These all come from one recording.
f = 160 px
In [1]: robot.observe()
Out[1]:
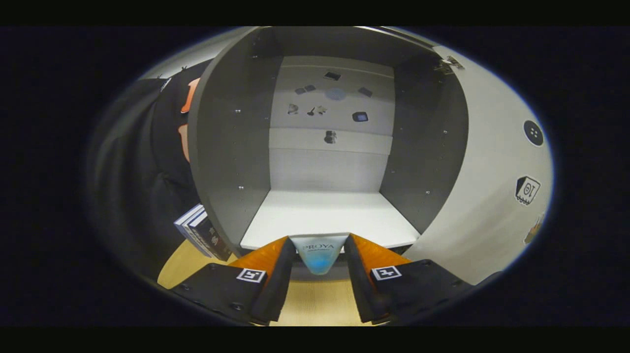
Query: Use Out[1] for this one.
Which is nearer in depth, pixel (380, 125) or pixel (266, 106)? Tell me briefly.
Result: Pixel (266, 106) is nearer the lens.
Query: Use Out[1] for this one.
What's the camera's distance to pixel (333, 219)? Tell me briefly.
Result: The camera is 15.0 in from pixel (333, 219).
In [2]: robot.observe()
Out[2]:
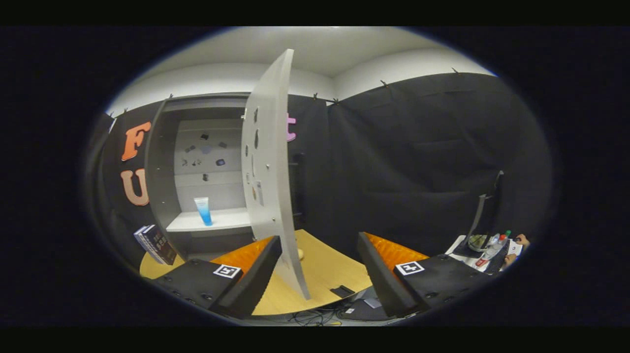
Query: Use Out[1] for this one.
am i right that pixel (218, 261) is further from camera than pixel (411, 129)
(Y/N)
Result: Y
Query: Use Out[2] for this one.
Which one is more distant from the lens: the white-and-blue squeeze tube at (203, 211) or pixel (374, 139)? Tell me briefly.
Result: Pixel (374, 139) is further.
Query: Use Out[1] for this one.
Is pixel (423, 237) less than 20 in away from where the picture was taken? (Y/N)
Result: Y
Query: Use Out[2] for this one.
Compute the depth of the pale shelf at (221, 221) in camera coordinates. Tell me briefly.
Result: 22.0 in from the camera.
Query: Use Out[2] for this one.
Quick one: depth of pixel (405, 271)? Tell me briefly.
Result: Roughly 2.7 in from the viewpoint.
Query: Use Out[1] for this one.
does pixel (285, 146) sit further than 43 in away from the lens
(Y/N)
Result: N
